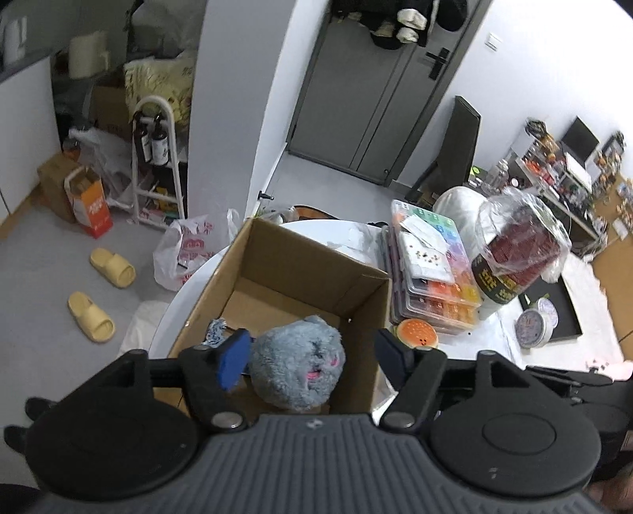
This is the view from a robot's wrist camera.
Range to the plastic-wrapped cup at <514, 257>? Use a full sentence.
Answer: Measured from the camera, the plastic-wrapped cup at <514, 257> is 13.2 inches away.
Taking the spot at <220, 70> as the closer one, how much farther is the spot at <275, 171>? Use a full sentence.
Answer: The depth gap between the spot at <220, 70> and the farther spot at <275, 171> is 39.9 inches.
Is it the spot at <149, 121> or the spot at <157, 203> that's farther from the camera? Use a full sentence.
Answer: Seen from the camera, of the spot at <149, 121> and the spot at <157, 203> the further one is the spot at <157, 203>.
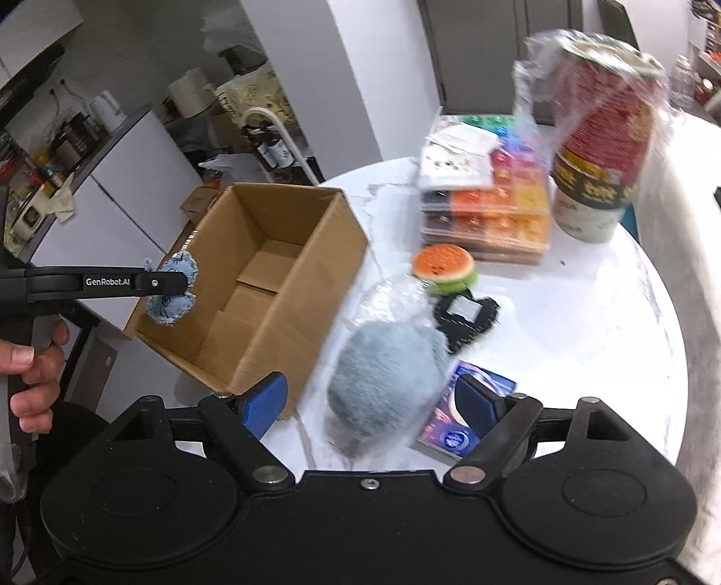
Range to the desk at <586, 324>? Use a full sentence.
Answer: Measured from the camera, the desk at <586, 324> is 10.5 inches away.
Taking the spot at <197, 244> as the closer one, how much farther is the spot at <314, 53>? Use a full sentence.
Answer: The depth gap between the spot at <197, 244> and the farther spot at <314, 53> is 16.2 inches.
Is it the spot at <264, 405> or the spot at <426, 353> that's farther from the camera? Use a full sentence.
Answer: Seen from the camera, of the spot at <264, 405> and the spot at <426, 353> the further one is the spot at <426, 353>.
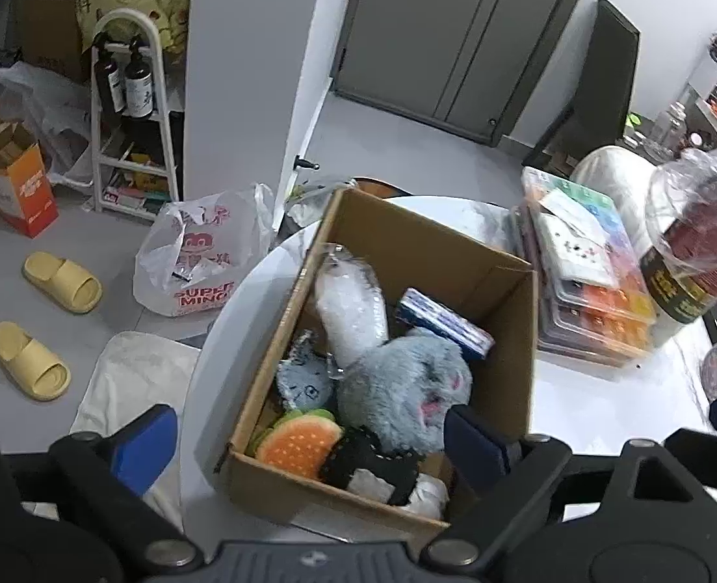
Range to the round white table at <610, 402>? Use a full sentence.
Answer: Measured from the camera, the round white table at <610, 402> is 16.6 inches away.
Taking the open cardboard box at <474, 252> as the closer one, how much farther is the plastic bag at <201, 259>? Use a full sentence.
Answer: The depth gap between the open cardboard box at <474, 252> and the farther plastic bag at <201, 259> is 26.7 inches.
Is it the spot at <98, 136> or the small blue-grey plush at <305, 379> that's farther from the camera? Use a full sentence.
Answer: Seen from the camera, of the spot at <98, 136> and the small blue-grey plush at <305, 379> the further one is the spot at <98, 136>.
